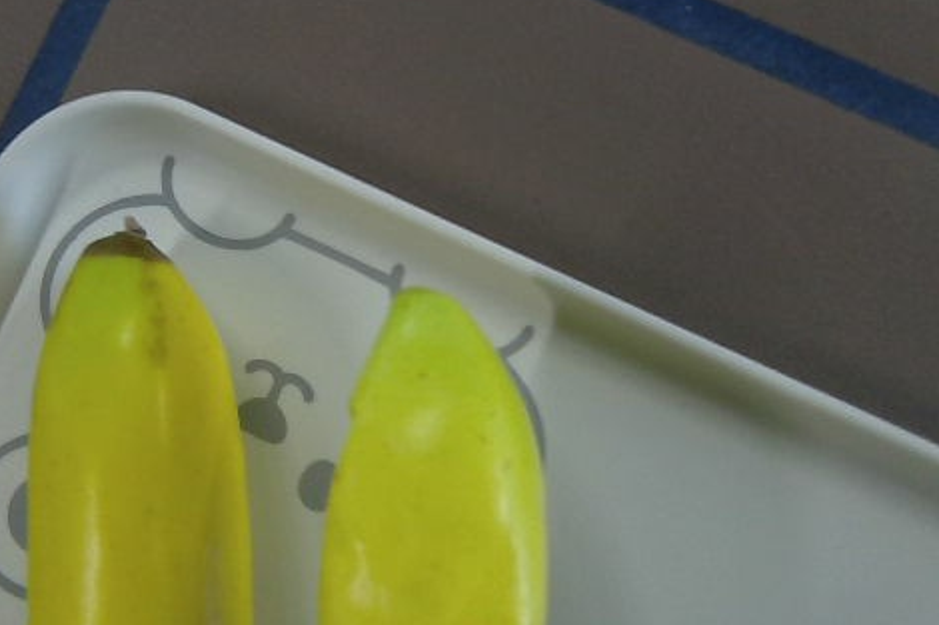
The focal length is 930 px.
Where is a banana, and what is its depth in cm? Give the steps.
Position in the image: (140, 612)
Endpoints: (28, 481), (244, 481)
Size in pixels = 244 - 28 = 216 px
Real size ≈ 3.8 cm
Depth = focal length · real size / size in pixels = 930 · 3.8 / 216 = 16.4 cm
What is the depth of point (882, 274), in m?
0.18
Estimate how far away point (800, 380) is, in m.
0.18
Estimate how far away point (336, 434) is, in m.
0.19
